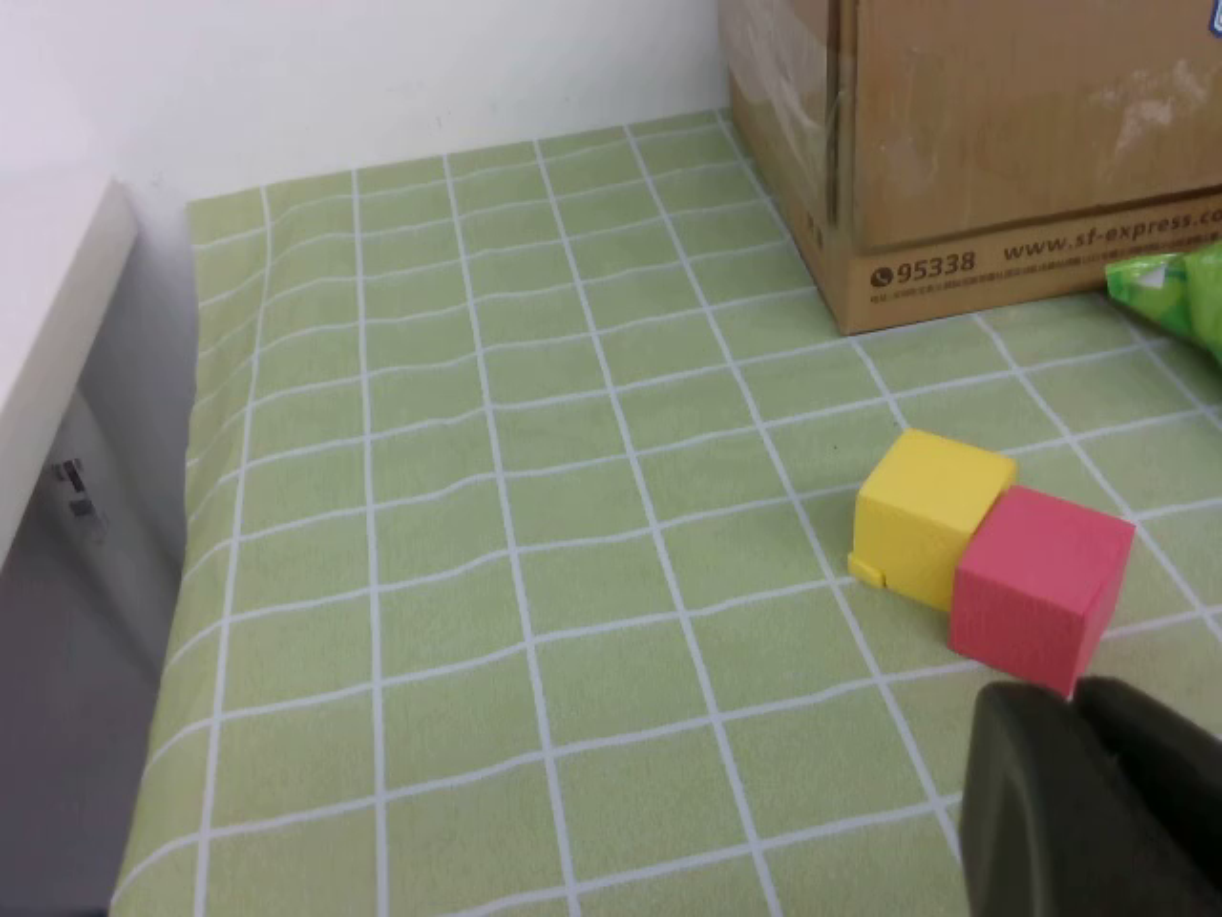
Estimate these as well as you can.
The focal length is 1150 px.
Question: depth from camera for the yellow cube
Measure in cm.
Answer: 33.2

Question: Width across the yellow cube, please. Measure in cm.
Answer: 3.5

